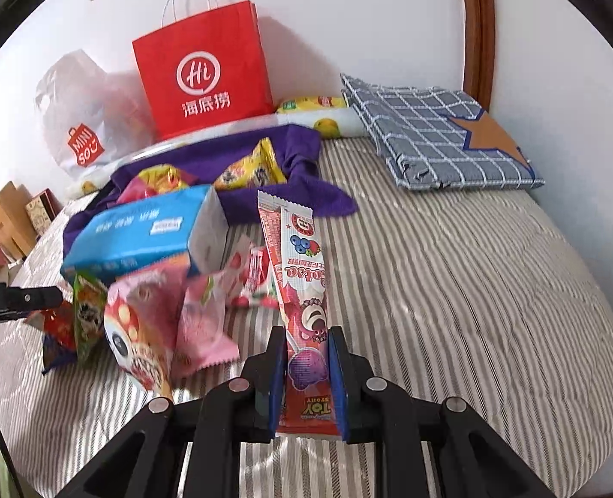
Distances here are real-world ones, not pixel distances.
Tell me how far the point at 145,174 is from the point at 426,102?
0.47m

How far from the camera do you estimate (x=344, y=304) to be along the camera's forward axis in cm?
18.4

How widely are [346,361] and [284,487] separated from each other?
0.301 ft

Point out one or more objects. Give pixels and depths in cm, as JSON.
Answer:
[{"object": "striped bed", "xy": [460, 291], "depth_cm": 18.0}, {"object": "lollipop packet", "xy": [299, 286], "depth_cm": 11.6}]

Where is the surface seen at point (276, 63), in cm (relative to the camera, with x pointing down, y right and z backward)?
(-38.8, -6.1, -44.6)

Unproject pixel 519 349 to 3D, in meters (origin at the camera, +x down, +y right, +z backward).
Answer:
(0.070, 0.156, -0.134)

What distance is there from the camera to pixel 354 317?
0.17m

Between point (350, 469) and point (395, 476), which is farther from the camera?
point (350, 469)

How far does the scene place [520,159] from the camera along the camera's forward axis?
28.6 centimetres

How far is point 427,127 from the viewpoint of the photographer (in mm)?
346

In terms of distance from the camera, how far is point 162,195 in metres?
0.21

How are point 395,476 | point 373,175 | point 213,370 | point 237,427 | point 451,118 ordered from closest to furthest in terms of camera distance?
point 395,476 < point 237,427 < point 213,370 < point 373,175 < point 451,118

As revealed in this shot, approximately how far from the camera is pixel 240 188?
25.0cm

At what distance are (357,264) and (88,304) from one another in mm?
214

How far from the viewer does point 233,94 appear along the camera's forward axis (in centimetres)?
39.3

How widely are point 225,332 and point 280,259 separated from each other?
85mm

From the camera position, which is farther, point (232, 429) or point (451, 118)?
point (451, 118)

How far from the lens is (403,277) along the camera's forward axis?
19.6 cm
